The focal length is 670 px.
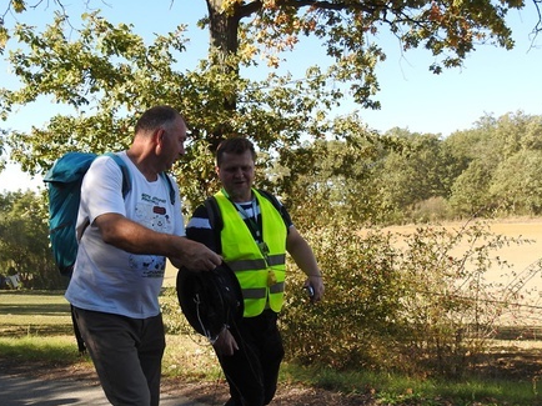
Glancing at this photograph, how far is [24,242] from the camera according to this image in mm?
65709

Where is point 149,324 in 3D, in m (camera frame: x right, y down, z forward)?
(-0.68, 0.68, 3.73)

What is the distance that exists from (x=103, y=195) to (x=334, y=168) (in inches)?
299

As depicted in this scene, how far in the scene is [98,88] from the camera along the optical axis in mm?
9607

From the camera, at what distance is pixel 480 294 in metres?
7.65

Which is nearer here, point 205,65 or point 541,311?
point 541,311

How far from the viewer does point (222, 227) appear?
379cm

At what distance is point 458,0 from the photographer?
10733 mm

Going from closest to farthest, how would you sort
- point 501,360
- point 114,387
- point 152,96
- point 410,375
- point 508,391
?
1. point 114,387
2. point 508,391
3. point 410,375
4. point 152,96
5. point 501,360

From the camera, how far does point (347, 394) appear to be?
586cm

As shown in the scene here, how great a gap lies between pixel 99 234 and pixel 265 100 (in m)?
6.44

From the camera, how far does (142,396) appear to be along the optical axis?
3357 mm

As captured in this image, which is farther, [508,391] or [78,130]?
[78,130]

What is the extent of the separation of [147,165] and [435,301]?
16.2ft

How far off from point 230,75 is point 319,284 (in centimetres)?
544

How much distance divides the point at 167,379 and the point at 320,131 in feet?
15.5

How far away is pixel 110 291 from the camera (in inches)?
136

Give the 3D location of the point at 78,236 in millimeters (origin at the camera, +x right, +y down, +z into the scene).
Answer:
(-1039, 181, 3577)

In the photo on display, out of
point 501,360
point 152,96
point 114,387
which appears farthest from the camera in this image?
point 501,360

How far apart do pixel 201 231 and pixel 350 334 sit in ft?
16.1

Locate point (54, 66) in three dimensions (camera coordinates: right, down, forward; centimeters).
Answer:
(-311, -195, 962)

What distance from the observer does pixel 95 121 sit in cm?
946

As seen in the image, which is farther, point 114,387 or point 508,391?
point 508,391
